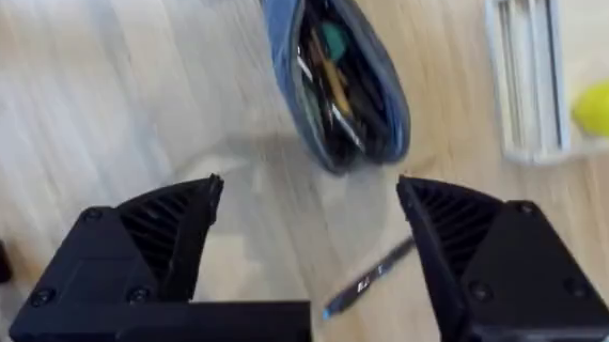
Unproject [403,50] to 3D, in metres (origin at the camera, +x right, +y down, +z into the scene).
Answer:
(0.107, -0.130, 0.419)

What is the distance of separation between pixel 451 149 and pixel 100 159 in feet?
1.231

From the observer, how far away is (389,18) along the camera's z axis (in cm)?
41.3

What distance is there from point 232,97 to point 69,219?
0.678 ft

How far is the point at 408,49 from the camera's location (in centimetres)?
42.0

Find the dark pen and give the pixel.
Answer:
(371, 281)

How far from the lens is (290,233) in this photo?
0.429 metres

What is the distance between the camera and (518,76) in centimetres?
41.8

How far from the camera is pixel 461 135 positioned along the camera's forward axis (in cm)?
44.0

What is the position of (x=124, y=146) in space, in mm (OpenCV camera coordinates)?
(-183, -25, 397)

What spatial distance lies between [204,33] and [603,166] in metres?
0.487

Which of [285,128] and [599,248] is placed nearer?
[285,128]

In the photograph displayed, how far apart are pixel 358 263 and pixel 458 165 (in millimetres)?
160

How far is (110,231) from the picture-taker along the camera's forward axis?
0.138m

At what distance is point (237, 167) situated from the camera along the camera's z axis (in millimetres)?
413

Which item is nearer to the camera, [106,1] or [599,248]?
[106,1]

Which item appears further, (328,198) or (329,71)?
(328,198)

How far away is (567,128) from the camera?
0.389m
